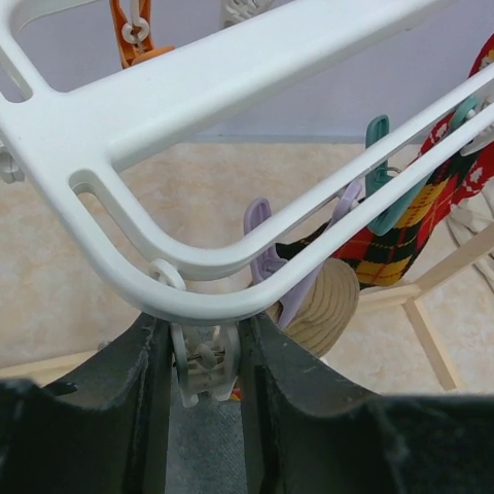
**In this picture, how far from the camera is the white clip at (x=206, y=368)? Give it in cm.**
13.2 cm

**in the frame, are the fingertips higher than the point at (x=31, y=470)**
yes

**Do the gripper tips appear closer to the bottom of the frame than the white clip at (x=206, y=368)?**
no

